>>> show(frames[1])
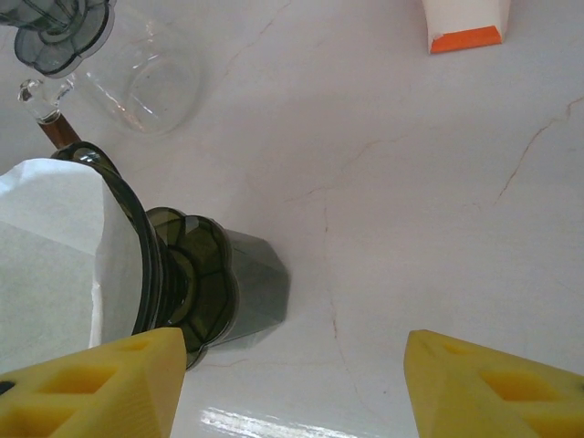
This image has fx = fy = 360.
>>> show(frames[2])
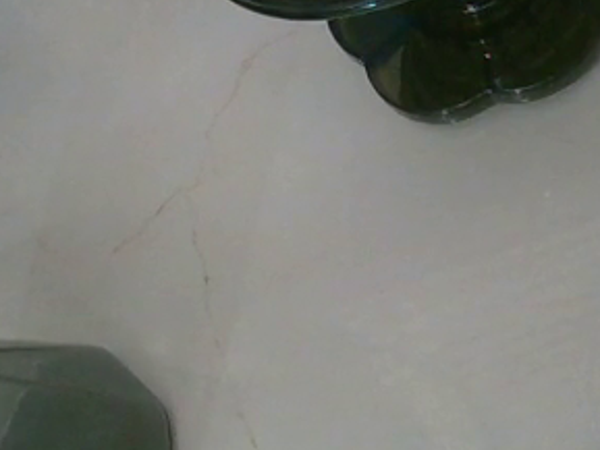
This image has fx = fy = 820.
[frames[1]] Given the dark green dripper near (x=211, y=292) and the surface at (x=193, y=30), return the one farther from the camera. The surface at (x=193, y=30)
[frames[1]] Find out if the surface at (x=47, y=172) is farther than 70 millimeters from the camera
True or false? True
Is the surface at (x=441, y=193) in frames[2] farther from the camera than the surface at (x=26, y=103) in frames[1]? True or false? False
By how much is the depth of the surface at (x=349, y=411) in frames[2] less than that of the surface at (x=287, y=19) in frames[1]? 106 millimeters
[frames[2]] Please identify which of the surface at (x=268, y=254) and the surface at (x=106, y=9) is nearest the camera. The surface at (x=268, y=254)
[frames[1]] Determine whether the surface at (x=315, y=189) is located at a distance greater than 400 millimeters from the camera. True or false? False
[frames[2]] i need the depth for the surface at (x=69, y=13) 347 millimeters
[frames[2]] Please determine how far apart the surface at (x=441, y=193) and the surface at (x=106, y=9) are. 170 millimeters
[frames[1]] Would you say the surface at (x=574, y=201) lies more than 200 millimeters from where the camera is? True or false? True
